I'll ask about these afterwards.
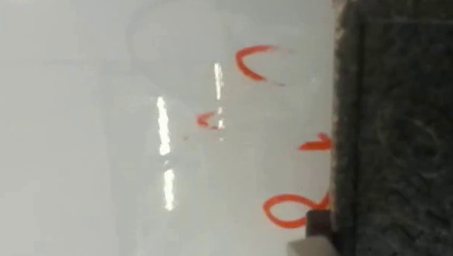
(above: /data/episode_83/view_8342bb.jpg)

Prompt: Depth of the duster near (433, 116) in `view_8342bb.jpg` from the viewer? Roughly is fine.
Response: 13cm

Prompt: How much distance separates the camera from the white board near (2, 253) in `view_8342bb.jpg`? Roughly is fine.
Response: 21cm

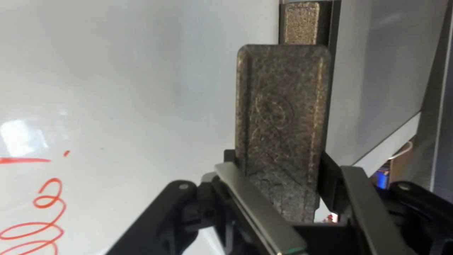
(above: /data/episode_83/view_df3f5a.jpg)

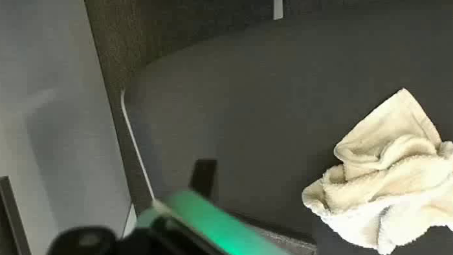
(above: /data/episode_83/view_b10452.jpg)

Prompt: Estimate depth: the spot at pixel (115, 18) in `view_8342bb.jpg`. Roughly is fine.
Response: 18cm

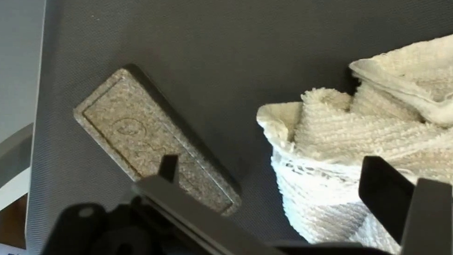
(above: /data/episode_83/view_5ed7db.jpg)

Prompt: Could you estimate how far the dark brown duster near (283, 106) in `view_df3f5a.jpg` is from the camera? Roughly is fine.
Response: 15cm

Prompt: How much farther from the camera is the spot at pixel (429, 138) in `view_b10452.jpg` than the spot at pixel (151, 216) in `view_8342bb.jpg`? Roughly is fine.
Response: 40cm

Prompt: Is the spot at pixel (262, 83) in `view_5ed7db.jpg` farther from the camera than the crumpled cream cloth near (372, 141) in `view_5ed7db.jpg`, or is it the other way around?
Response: the spot at pixel (262, 83) in `view_5ed7db.jpg`

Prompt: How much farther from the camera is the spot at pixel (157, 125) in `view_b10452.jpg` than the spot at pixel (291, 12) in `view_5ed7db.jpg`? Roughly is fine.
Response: 32cm

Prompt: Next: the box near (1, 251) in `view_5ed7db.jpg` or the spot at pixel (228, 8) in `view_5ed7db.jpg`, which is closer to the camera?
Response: the spot at pixel (228, 8) in `view_5ed7db.jpg`

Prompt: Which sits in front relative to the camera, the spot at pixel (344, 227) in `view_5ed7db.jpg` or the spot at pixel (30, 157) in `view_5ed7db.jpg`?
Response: the spot at pixel (344, 227) in `view_5ed7db.jpg`

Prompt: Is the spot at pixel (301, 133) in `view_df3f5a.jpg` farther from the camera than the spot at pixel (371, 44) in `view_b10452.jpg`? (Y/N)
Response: N

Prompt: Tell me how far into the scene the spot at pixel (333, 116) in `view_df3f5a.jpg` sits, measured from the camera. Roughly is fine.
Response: 56cm

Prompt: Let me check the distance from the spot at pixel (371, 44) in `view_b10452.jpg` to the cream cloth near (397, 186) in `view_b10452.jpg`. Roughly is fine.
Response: 18cm

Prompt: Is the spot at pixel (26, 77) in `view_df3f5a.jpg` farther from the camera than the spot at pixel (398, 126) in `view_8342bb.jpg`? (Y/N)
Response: Y

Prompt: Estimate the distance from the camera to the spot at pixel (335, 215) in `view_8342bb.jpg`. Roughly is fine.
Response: 14cm

